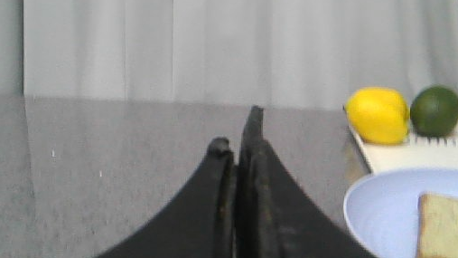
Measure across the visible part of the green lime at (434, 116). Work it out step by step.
Actual size ≈ 7.3 cm
Edge pixels: (431, 136), (440, 86)
Apparent size = √((440 − 431)² + (136 − 86)²) = 51 px
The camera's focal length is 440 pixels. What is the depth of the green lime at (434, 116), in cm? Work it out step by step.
Distance from the camera = focal length × actual size ÷ apparent size = 440 × 7.3 ÷ 51 = 63.0 cm
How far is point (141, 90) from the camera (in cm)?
82.6
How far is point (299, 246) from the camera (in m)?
0.066
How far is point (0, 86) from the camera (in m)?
0.855
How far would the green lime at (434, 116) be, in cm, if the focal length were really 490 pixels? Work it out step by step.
Distance from the camera = focal length × actual size ÷ apparent size = 490 × 7.3 ÷ 51 = 70.1 cm
